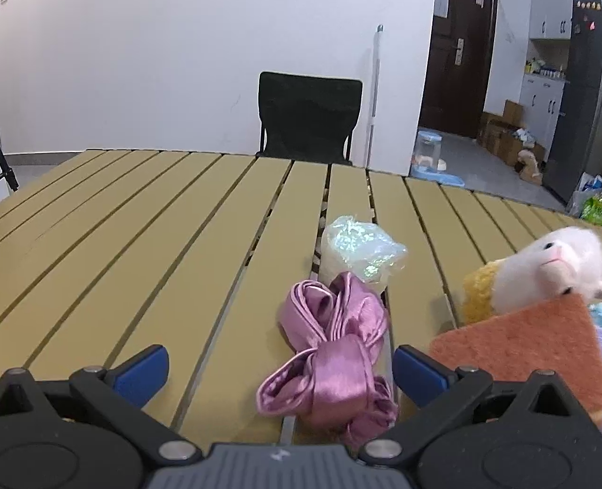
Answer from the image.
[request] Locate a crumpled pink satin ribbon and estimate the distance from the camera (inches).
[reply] <329, 357>, 5.6 in
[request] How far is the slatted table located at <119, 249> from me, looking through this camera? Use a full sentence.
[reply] The scene depth at the slatted table located at <119, 249> is 11.9 in.
